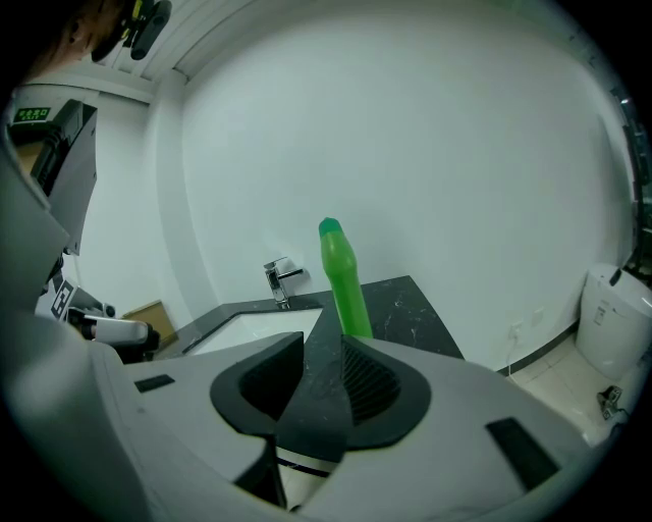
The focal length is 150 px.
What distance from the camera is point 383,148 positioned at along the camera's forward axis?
43.0cm

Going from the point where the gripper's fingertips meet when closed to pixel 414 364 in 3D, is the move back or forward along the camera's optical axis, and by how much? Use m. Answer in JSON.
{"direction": "back", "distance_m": 0.045}

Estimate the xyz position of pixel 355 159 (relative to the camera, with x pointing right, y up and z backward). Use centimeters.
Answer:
(10.5, 33.8, -46.4)

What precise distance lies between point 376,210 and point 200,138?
105.2 cm

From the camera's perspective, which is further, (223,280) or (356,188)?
(223,280)

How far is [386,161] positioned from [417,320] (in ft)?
1.567

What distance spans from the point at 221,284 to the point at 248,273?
0.779 feet

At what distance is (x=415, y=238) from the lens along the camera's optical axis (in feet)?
1.533

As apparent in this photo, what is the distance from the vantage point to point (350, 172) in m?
0.479

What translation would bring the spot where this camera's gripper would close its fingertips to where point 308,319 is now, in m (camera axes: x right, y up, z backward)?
(-0.041, -0.130, -0.339)

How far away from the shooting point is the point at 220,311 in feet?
2.248

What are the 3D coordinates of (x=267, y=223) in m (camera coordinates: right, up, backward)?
(-0.233, 0.145, -0.604)

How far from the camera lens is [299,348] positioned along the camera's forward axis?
96 millimetres

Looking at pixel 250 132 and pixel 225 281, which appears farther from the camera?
pixel 225 281

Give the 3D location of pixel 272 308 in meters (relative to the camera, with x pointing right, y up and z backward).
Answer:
(-0.200, -0.192, -0.567)

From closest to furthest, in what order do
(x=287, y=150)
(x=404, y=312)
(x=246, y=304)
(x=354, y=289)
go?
(x=354, y=289), (x=404, y=312), (x=287, y=150), (x=246, y=304)

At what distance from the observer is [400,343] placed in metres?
0.229

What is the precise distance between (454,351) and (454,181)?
1.675 ft

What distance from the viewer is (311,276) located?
0.604 metres

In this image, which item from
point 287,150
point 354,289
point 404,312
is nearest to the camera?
point 354,289

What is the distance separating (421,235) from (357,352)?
50.0 cm

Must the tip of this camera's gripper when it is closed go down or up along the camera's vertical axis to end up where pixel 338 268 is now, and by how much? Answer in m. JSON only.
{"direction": "up", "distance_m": 0.043}

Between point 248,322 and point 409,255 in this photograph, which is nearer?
point 409,255

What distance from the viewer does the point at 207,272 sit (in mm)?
780

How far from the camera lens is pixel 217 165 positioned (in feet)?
1.999

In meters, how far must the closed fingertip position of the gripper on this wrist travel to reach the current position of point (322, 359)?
0.195

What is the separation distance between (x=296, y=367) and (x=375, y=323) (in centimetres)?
25.9
